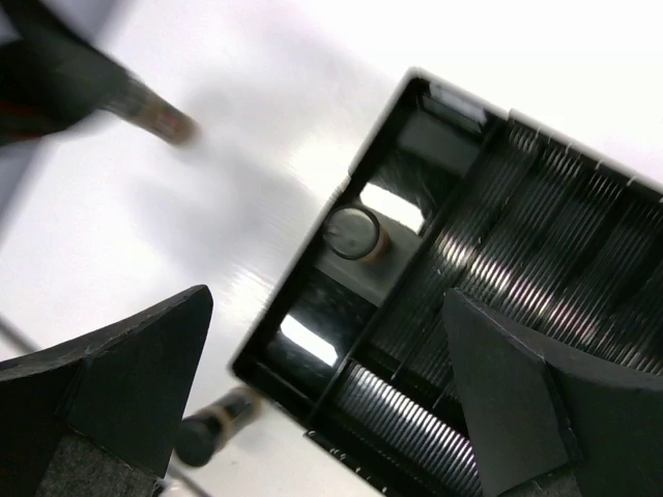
Q1. Need depth of the point at (586, 470) from the camera. [m] Reply in plain English.
A1. Its depth is about 0.065m.

Q2. Okay, the point at (6, 368) versus the point at (157, 16): which one's closer to the camera? Reply in plain English.
A2. Pretty sure it's the point at (6, 368).

Q3. Find the depth of the point at (132, 332). [m] Reply in plain English.
A3. It's 0.097m away.

Q4. What's the distance to the point at (399, 369) from the camera position? [m] Reply in plain English.
A4. Looks like 0.386m.

Q5. Based on this photo, what's the distance between the point at (132, 332) and the point at (157, 16)? [m] Reply in plain English.
A5. It's about 0.506m.

